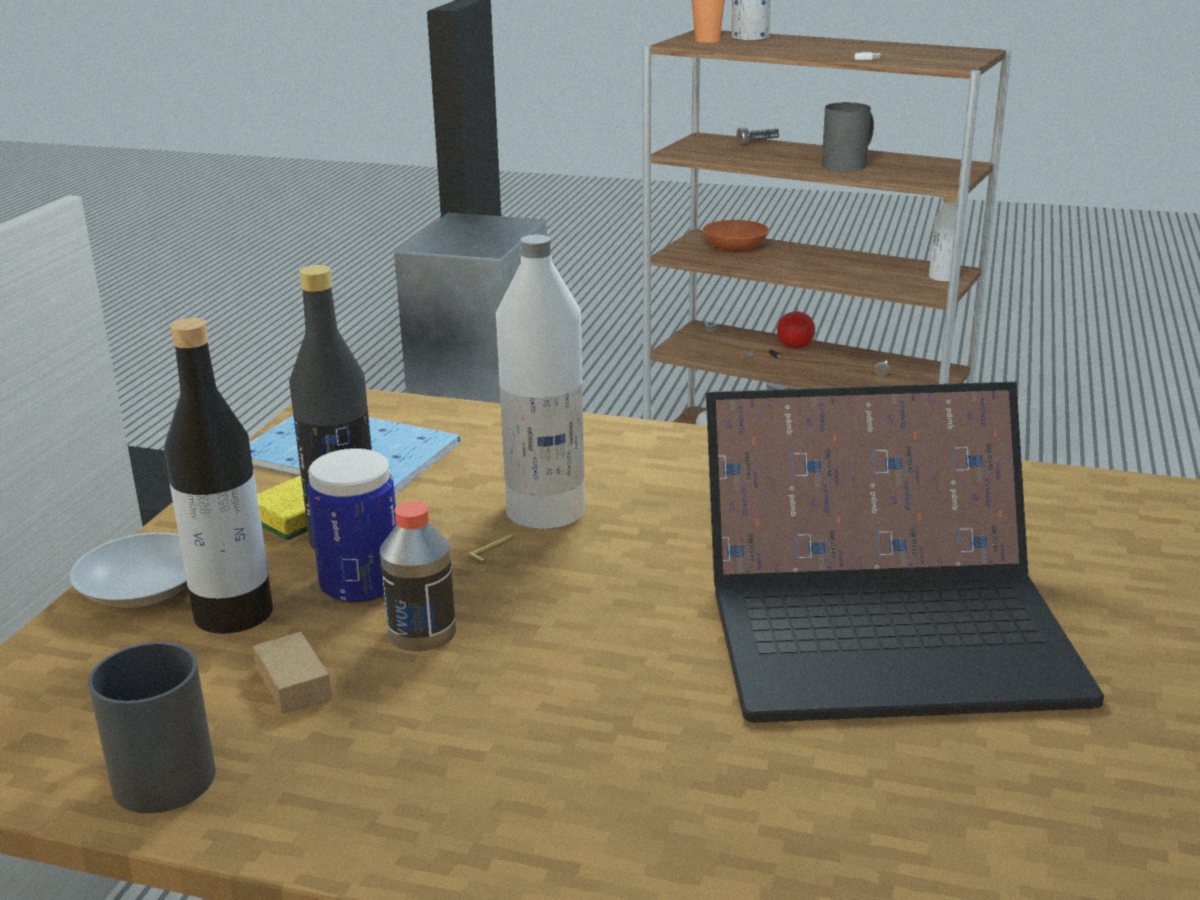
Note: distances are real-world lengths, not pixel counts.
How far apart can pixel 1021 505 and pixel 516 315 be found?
0.541 meters

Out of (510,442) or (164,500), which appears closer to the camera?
(510,442)

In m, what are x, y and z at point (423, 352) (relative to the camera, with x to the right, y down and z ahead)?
(-0.418, -0.231, 3.231)

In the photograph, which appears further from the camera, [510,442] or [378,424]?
[378,424]

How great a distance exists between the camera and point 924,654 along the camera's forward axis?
123.4 cm

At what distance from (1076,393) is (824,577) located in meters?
2.624

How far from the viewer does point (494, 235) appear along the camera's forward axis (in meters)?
3.235

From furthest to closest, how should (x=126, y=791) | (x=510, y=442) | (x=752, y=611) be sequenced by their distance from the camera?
1. (x=510, y=442)
2. (x=752, y=611)
3. (x=126, y=791)

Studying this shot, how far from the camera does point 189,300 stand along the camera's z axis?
4.517 metres

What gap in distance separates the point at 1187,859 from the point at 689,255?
1935 millimetres

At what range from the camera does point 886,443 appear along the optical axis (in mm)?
1363

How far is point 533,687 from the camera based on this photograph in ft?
3.998

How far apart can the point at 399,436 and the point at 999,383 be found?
2.345ft

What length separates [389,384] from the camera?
3856 millimetres

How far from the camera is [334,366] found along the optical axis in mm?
1354

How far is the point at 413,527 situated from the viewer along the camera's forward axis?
123.4 cm

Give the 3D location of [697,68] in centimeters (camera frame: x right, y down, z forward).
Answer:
(20.1, -78.6, 280.9)
